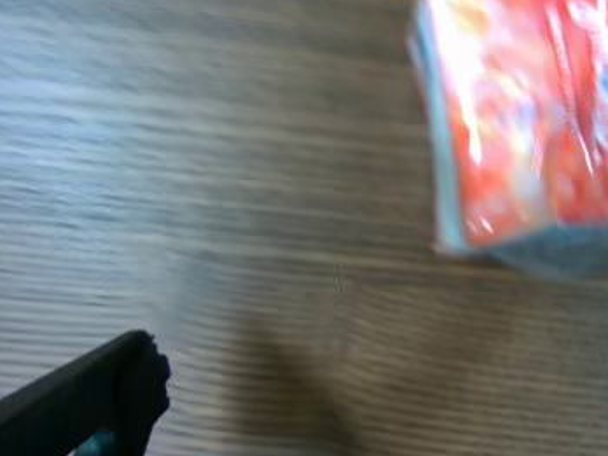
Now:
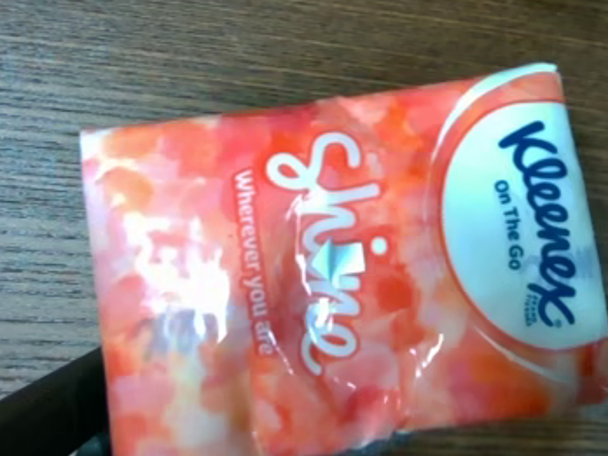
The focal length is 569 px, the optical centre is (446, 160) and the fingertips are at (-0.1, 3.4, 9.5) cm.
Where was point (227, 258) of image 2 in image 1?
[544, 68]
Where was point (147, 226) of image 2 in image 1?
[487, 41]
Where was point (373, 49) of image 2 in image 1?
out of view
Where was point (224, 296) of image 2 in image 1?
[543, 94]
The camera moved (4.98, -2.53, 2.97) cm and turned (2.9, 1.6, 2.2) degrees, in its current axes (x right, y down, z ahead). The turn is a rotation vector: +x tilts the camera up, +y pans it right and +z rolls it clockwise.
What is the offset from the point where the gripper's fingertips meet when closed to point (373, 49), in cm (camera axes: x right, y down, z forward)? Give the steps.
Same point in image 1: out of view, so can't triangulate
Depth by eye ≈ 11.6 cm
Right of the camera = (x - centre x) * depth / focal length = (373 - 446) * 11.6 / 569 = -1.5 cm
Down from the camera = (y - centre y) * depth / focal length = (49 - 160) * 11.6 / 569 = -2.3 cm
Offset = (right, down, depth) - fingertips = (-1.5, -2.3, 11.6) - (-0.1, 3.4, 9.5) = (-1.4, -5.7, 2.1) cm
Is that point where the fingertips would close? no
